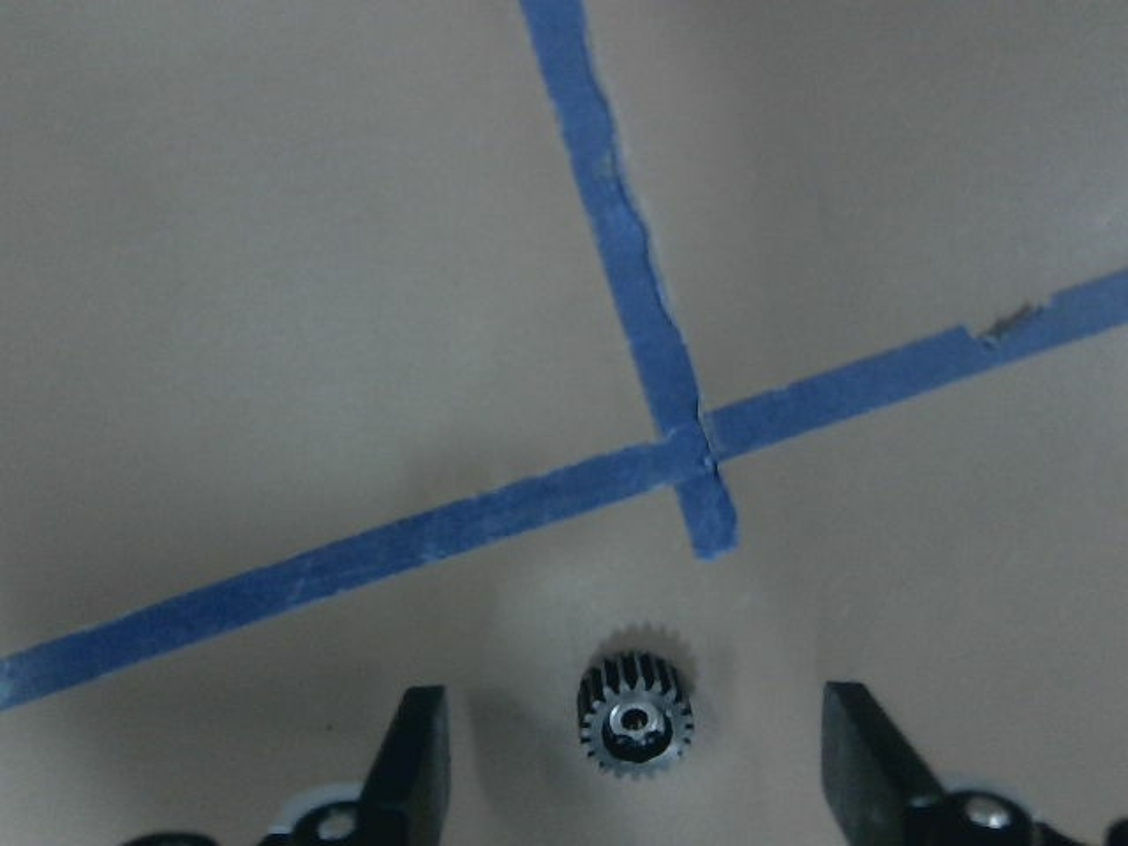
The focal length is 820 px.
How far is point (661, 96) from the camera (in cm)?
13.8
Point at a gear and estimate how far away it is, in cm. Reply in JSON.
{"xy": [637, 714], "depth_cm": 16.0}
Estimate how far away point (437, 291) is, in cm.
14.4
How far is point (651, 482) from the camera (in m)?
0.153
